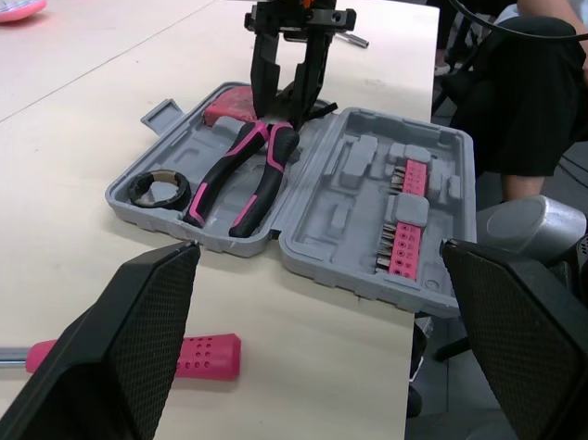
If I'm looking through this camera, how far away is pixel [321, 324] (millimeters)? 212 millimeters.
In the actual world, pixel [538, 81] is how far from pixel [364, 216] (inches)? 30.7 inches.
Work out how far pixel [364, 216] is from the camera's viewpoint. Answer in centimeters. 26.3 centimeters.
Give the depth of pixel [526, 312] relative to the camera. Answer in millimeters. 66 millimeters.
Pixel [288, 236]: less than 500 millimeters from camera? Yes.
